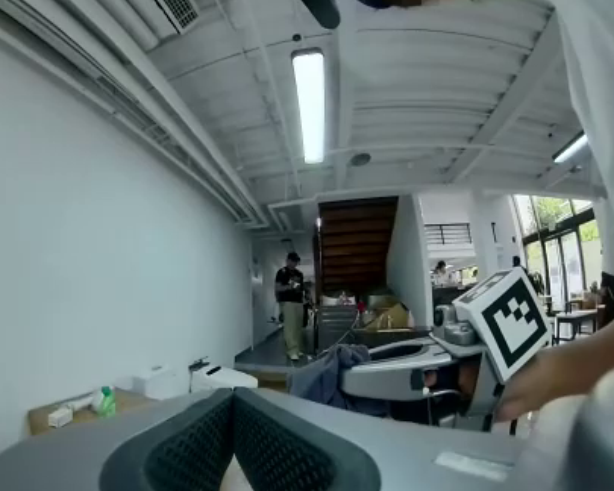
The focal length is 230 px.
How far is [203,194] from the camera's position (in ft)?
8.185

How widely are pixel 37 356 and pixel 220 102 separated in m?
2.189

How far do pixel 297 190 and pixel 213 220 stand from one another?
1183mm

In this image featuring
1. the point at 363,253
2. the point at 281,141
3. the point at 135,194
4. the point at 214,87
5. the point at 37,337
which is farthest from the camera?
the point at 363,253

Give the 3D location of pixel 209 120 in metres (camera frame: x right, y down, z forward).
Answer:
(-0.818, -1.185, 1.882)

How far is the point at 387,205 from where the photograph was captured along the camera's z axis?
3.715 meters

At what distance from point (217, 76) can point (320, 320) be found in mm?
2864

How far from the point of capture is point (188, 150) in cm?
169.4

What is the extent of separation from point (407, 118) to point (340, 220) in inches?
75.61

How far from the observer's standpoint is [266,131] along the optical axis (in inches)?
85.42

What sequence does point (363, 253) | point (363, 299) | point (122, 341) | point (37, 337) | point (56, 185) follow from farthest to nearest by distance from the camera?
point (363, 253) > point (363, 299) > point (122, 341) > point (56, 185) > point (37, 337)

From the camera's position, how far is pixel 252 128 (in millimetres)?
2094

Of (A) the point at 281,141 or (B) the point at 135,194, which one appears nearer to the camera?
(B) the point at 135,194

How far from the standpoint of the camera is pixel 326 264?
448.9 centimetres

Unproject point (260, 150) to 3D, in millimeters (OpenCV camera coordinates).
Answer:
(-472, -1051, 2442)

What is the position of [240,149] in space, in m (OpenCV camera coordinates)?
(-0.673, -1.065, 2.366)

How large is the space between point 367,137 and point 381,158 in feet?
1.647

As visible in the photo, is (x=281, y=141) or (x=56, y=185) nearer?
(x=56, y=185)

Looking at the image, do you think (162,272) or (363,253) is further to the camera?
(363,253)

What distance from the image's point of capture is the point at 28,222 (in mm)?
559

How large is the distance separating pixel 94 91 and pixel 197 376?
2430 mm

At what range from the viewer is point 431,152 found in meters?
2.800

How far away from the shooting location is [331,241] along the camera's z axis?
415.3 centimetres
